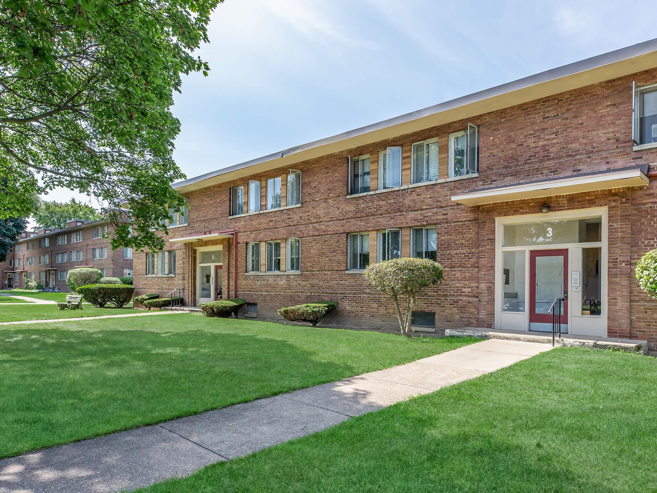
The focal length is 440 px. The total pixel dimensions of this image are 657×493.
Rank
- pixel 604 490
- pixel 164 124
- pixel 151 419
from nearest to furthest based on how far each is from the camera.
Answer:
pixel 604 490, pixel 151 419, pixel 164 124

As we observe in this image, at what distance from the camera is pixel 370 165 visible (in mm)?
15337

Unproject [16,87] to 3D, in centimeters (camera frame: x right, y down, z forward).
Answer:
(-745, -379, 1058)

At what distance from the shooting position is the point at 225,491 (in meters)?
3.27

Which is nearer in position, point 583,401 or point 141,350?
point 583,401

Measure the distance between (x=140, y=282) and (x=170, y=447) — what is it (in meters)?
24.3

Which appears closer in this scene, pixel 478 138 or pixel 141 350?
pixel 141 350

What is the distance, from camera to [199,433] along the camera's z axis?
15.1 ft

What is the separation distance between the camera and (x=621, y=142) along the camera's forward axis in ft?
33.1

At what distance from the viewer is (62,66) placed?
942 centimetres

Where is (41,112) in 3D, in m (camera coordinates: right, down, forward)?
(-7.09, -3.32, 10.96)

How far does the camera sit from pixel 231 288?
20.7m

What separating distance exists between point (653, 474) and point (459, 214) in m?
9.64

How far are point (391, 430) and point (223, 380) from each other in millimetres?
3200

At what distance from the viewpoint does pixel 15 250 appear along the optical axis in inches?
2639

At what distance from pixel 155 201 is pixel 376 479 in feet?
33.3

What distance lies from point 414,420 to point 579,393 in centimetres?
259

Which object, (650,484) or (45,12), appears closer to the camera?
(650,484)

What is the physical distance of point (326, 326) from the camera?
1564cm

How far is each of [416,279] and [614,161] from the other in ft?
17.3

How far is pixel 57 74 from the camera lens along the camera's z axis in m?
6.99

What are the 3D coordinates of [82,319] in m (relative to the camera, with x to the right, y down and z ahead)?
(-9.26, 2.74, 16.66)

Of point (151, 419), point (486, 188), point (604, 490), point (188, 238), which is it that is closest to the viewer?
point (604, 490)
